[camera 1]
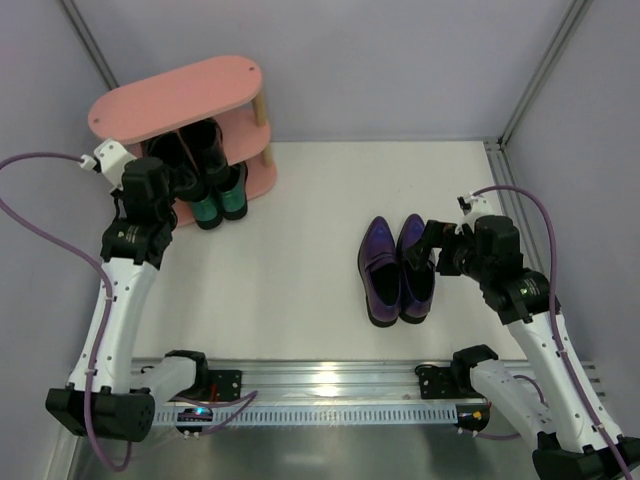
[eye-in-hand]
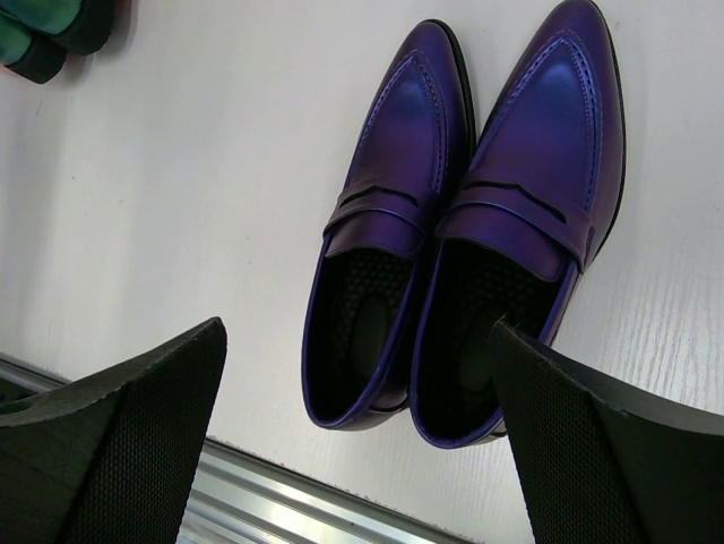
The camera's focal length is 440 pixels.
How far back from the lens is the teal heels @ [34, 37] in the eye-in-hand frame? 18.9 in.
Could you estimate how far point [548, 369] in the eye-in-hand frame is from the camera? 3.8 in.
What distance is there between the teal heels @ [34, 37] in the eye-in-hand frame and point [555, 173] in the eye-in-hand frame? 22.0 in.
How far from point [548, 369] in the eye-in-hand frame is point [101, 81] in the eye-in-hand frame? 23.8 in.
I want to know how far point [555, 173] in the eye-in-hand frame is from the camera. 10.2 in.
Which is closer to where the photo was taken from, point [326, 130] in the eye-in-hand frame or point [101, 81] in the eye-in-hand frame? Point [326, 130] in the eye-in-hand frame.
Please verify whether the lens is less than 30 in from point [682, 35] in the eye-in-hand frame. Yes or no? Yes.
